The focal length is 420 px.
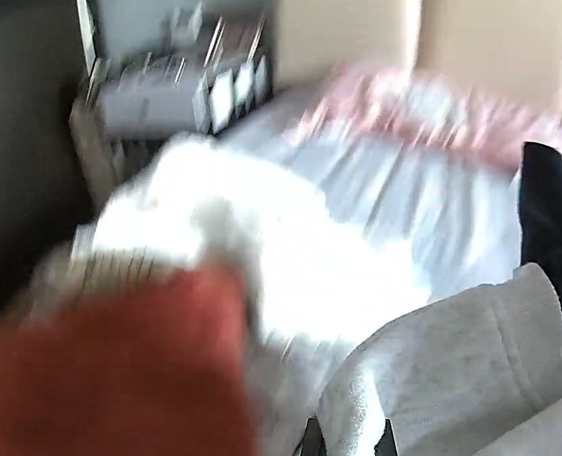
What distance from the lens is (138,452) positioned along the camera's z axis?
0.733ft

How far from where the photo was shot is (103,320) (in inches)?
11.39

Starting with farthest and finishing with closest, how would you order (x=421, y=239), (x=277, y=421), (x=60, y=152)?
(x=60, y=152)
(x=421, y=239)
(x=277, y=421)

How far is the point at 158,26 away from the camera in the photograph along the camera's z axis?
59.25 inches

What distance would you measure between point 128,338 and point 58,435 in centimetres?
9.0

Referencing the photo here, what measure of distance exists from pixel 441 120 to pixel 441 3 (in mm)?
415

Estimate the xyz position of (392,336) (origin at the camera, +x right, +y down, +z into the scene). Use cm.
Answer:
(3.6, 3.5, 12.7)

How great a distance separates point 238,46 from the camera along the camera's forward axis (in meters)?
1.337

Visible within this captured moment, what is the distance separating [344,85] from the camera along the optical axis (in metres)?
1.020

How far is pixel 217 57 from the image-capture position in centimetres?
132.6

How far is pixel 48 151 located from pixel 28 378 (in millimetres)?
1470

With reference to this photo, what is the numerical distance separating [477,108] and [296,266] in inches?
32.32

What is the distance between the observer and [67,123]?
1504 mm

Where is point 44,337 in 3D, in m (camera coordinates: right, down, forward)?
(-0.185, 0.073, 0.270)

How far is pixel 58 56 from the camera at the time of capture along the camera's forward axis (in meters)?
1.394

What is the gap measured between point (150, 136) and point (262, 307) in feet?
3.421

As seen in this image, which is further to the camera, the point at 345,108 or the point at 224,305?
the point at 345,108

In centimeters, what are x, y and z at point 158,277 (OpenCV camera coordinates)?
(-10.9, 4.0, 35.2)

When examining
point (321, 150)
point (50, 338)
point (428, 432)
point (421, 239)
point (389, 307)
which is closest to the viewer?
point (428, 432)

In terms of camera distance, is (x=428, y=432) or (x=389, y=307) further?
(x=389, y=307)

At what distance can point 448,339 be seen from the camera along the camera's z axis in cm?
12.9

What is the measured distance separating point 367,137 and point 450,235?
1.340 feet
